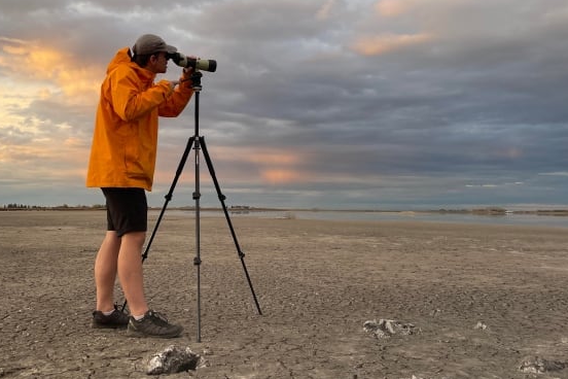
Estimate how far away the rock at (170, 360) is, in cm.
333.6
